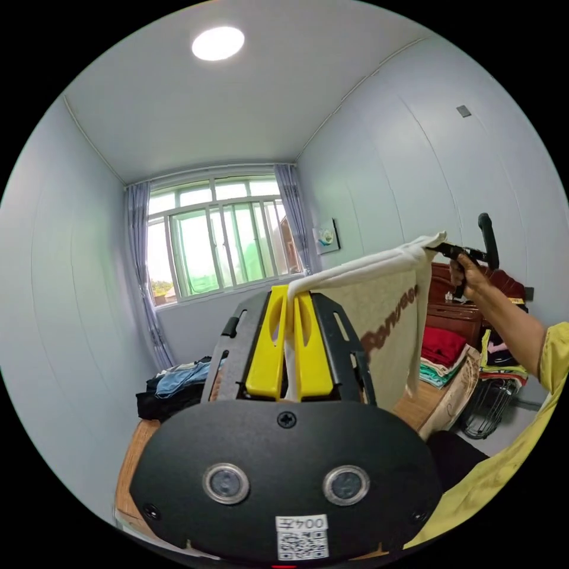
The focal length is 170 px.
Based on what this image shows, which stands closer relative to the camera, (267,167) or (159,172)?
(159,172)

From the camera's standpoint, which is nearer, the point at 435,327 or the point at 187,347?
the point at 435,327

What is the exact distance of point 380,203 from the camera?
1.882 meters

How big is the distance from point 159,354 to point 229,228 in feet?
9.462

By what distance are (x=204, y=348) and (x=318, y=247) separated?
10.465ft

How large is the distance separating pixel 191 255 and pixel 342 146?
342.5cm

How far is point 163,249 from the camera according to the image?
2.745 m

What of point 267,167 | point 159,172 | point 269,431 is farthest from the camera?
point 267,167

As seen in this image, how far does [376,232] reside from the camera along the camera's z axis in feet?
6.924

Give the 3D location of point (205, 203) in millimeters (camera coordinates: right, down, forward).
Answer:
(-1738, -1851, 3008)

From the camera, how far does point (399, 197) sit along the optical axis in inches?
62.75

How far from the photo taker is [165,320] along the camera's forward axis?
2.650 metres

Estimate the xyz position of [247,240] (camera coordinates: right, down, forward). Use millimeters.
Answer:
(-859, -1078, 3428)

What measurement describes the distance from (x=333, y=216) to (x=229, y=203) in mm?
2210

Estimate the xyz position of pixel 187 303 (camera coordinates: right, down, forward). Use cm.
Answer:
(-189.7, 22.2, 284.2)

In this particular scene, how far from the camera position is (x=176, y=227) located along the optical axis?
284.2cm

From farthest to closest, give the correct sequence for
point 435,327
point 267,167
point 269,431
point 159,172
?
point 267,167 → point 159,172 → point 435,327 → point 269,431

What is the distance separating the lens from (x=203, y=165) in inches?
108.97

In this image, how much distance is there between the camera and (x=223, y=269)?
323.9cm

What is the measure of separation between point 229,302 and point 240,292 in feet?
0.979

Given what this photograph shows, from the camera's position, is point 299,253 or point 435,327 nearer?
point 435,327

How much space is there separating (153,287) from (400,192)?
4315 mm

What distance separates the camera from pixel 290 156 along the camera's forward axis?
10.635 feet
